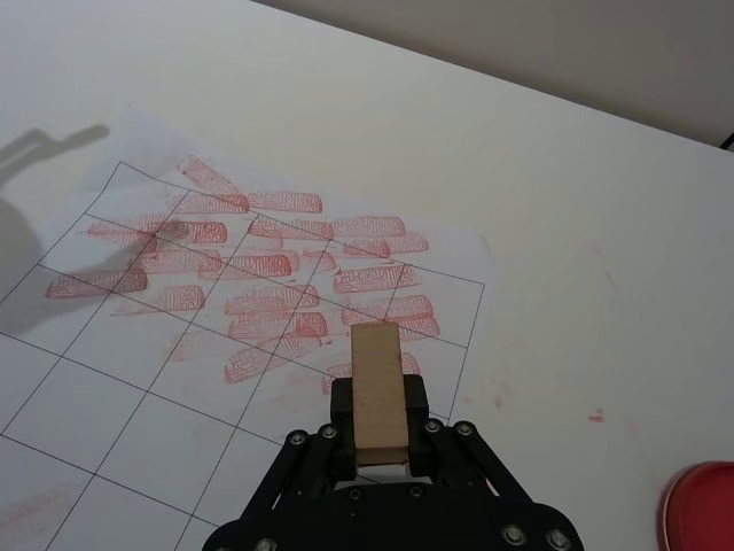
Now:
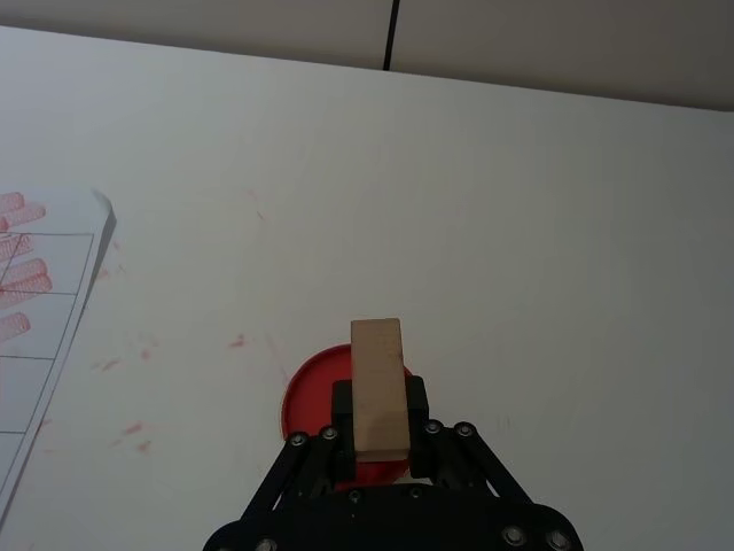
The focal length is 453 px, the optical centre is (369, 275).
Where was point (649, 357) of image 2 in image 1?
out of view
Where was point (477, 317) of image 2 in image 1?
out of view
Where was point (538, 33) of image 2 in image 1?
out of view
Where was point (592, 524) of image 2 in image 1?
out of view
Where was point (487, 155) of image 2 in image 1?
out of view
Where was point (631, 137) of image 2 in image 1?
out of view
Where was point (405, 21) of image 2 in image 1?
out of view
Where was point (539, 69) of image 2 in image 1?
out of view
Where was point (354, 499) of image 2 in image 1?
on the gripper
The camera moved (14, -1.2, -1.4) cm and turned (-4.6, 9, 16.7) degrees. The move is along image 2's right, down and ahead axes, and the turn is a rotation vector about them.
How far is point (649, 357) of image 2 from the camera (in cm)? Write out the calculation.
Match in image 1: out of view, so can't triangulate
Estimated depth ≈ 25.0 cm
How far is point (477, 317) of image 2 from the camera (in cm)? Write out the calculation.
Match in image 1: out of view, so can't triangulate
Estimated depth ≈ 25.2 cm
